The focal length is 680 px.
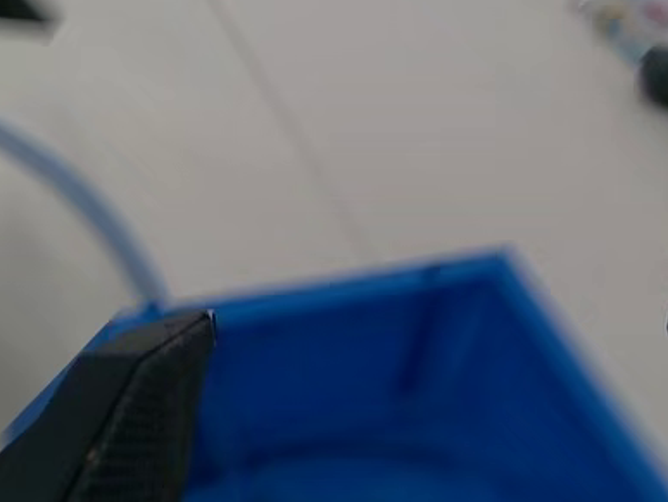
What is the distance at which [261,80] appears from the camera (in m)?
0.470

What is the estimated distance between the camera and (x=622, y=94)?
1.792ft

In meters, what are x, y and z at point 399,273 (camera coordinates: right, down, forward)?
(0.023, 0.008, 0.236)

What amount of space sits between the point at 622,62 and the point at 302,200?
0.358 metres

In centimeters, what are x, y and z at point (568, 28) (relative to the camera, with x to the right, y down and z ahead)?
(21.3, -20.2, 61.0)

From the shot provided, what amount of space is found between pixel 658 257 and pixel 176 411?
1.258ft

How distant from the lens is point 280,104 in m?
0.453

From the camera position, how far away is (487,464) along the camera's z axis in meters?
0.260

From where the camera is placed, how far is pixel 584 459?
213 millimetres

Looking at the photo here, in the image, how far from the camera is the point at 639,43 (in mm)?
589

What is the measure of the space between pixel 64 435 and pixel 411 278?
0.178m

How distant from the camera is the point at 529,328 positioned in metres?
0.232

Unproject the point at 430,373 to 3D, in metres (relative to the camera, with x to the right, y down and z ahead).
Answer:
(0.038, 0.049, 0.268)

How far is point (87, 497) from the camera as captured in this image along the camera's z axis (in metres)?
0.061

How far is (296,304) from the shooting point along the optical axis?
219 millimetres
